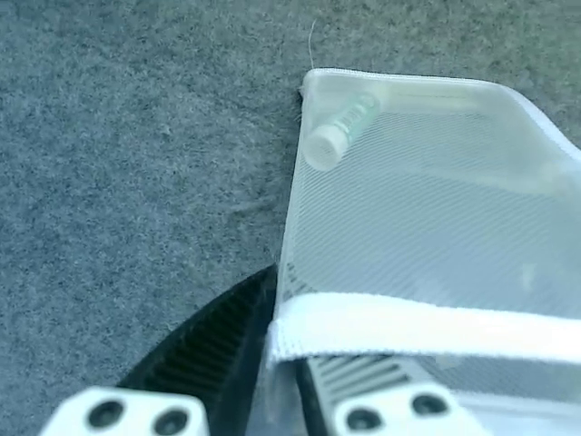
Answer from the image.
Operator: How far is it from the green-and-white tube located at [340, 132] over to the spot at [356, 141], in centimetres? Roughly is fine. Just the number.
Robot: 1
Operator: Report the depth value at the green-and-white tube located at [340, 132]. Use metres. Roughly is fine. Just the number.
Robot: 0.25
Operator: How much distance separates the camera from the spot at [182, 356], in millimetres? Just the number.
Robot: 95
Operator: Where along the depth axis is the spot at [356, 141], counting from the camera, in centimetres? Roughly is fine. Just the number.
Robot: 25
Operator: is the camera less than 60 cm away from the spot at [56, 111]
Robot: yes
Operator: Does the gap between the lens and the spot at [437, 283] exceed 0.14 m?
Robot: yes
